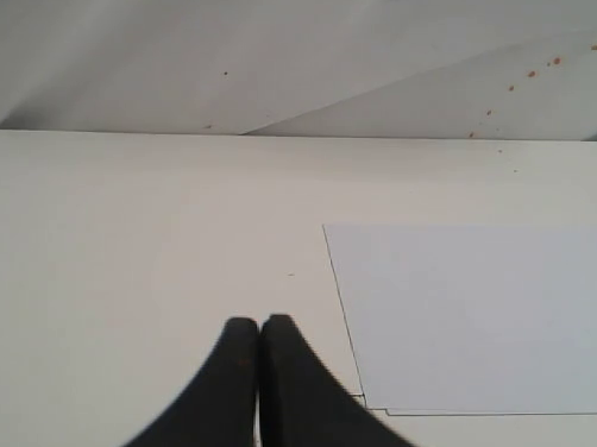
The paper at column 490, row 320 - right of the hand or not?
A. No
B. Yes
B
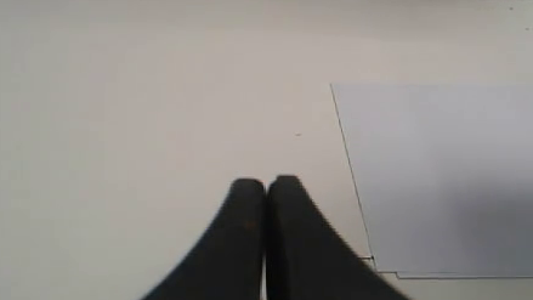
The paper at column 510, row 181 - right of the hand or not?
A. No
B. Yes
B
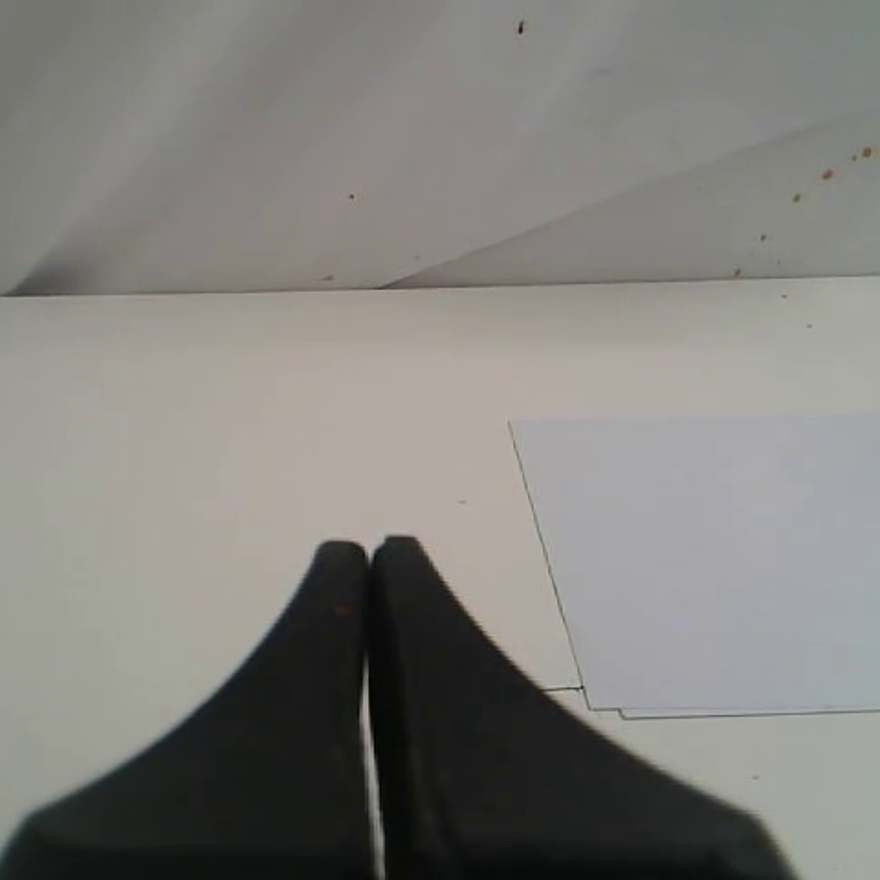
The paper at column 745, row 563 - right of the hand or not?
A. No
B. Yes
B
